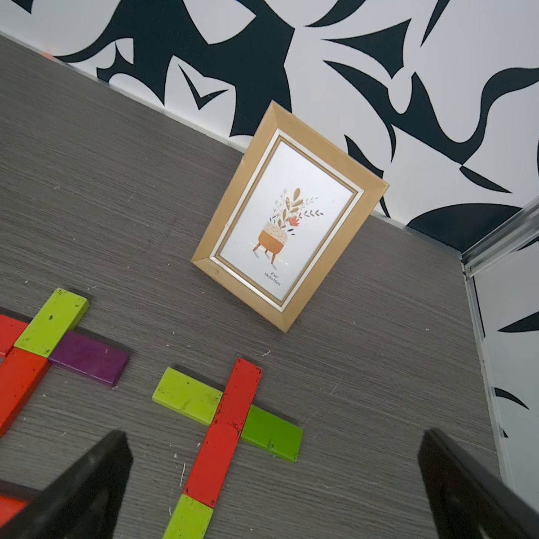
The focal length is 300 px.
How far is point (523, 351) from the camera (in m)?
0.459
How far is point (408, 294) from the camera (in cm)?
48.1
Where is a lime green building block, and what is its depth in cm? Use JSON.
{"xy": [267, 431], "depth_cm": 29.6}
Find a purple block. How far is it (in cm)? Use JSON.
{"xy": [79, 354], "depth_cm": 27.5}
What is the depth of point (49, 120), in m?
0.430
